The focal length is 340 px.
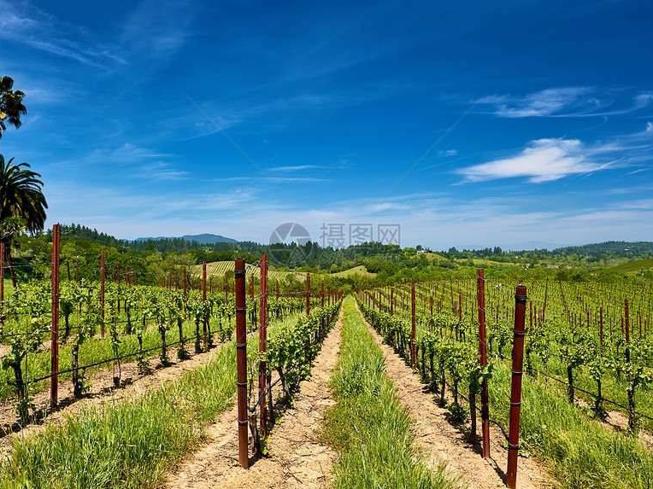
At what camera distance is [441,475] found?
4.03 metres

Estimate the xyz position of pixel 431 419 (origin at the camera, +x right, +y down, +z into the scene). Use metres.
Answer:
(2.10, 3.51, 6.68)

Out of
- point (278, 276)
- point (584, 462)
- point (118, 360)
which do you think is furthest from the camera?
point (278, 276)

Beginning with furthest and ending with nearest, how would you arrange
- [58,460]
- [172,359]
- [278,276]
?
[278,276] → [172,359] → [58,460]

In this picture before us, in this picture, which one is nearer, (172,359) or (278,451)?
(278,451)

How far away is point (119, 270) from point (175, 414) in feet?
50.4

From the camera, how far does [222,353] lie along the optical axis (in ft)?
30.1

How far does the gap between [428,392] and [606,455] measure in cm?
446

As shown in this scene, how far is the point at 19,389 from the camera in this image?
18.0 ft

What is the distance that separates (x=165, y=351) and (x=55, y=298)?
396 cm

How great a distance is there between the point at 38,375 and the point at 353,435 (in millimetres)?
6657

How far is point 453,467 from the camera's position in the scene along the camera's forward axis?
15.6 ft

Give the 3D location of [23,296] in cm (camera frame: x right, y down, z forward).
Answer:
(-806, 140, 920)

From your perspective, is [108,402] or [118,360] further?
[118,360]

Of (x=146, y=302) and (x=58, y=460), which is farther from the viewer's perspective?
(x=146, y=302)

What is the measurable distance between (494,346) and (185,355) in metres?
12.7

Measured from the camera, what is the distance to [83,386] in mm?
6714

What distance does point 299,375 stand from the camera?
723cm

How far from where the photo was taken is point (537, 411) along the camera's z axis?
19.0 feet

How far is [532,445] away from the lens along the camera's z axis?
5.37 metres

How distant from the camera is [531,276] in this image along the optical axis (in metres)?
63.2

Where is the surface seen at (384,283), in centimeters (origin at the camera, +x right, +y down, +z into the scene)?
(1288, 883, 7455)

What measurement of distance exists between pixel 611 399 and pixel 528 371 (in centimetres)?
214
